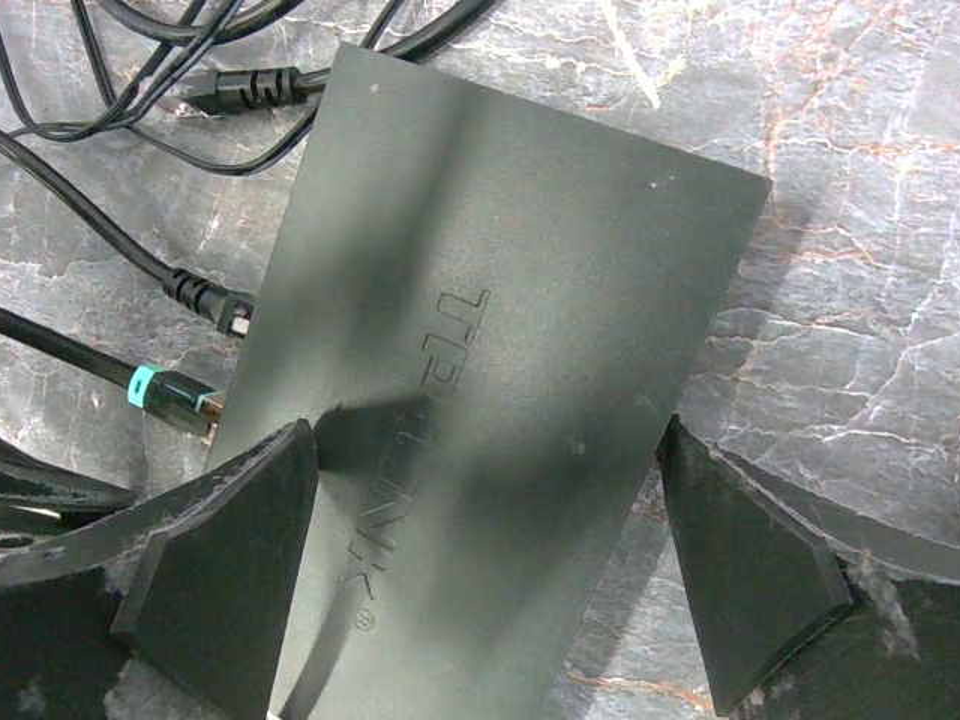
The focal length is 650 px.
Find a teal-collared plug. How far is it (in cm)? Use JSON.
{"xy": [176, 398], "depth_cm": 17.3}
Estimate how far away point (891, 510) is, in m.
0.14
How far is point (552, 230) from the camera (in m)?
0.14
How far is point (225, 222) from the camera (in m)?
0.19
